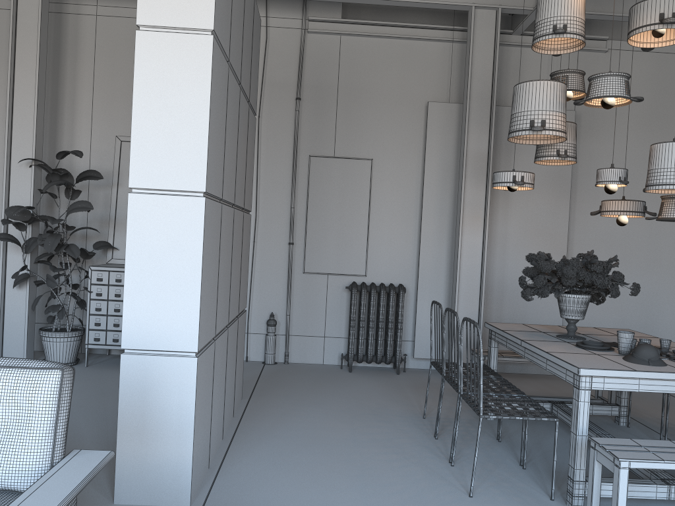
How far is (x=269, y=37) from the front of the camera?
655cm

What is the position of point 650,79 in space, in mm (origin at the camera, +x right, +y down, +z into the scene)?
(3585, -1991, 6700)

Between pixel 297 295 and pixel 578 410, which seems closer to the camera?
pixel 578 410

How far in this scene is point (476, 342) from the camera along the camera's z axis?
607 centimetres

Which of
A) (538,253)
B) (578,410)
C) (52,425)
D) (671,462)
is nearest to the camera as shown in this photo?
(52,425)

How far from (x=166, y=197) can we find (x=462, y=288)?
151 inches

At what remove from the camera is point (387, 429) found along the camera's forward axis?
442cm

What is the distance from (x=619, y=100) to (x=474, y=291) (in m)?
2.61

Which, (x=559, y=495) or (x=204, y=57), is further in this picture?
(x=559, y=495)

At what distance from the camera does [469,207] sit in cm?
603

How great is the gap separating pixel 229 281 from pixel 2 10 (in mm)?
4825

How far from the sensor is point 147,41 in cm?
295

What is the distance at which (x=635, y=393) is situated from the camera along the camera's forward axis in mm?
6063

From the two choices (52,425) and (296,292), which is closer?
(52,425)

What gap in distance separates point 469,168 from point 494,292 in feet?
4.77

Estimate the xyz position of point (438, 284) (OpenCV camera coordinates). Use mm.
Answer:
(1117, 355, 6497)

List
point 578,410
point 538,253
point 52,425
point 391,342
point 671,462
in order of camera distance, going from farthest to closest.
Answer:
point 391,342 → point 538,253 → point 578,410 → point 671,462 → point 52,425

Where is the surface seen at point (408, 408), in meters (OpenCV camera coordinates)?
(0.61, 1.34, 5.02)

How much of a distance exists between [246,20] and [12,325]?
3973 mm

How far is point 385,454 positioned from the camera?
3907 mm

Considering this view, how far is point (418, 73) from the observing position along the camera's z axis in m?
6.61

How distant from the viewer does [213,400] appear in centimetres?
356

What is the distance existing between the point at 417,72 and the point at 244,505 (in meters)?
5.09
